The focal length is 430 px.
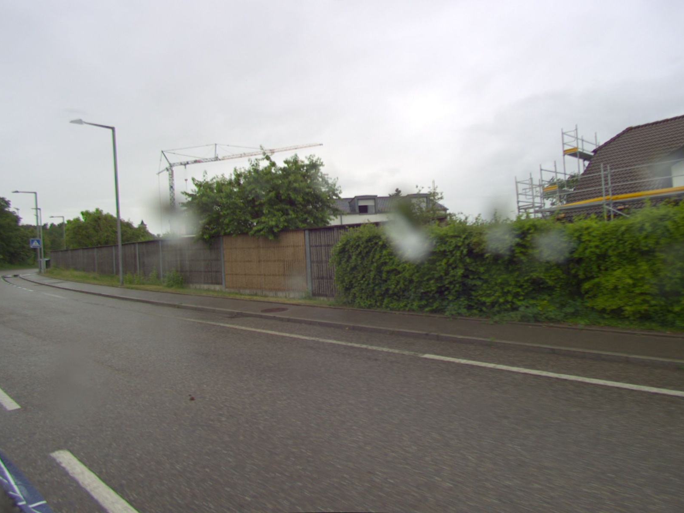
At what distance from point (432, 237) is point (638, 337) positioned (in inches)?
178

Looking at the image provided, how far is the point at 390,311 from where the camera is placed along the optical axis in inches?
427

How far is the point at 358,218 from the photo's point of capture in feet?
122

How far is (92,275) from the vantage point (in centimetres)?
3267

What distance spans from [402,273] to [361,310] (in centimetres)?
153

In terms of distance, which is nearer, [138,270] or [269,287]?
[269,287]

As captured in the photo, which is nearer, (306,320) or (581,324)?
(581,324)

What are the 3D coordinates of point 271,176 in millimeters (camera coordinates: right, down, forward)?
(-2965, -3240, 17851)

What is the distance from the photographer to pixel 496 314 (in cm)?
922

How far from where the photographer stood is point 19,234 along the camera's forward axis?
7703 cm

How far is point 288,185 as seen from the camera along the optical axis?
1673cm

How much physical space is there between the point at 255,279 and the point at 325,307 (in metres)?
5.94

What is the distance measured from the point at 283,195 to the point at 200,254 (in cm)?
563

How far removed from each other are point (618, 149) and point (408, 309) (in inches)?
661

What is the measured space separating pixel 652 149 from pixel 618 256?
15031mm

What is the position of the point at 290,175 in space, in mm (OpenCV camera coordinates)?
(-2010, -3090, 16808)

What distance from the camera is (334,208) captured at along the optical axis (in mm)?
18342

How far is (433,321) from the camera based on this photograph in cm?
1003

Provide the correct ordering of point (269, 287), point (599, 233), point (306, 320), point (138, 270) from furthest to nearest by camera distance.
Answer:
point (138, 270) > point (269, 287) > point (306, 320) > point (599, 233)

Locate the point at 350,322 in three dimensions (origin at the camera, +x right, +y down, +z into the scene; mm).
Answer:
(246, 1770, 11870)

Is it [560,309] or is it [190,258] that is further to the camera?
[190,258]

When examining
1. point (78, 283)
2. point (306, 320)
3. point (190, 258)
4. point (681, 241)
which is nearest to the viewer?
point (681, 241)

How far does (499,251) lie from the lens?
9526mm
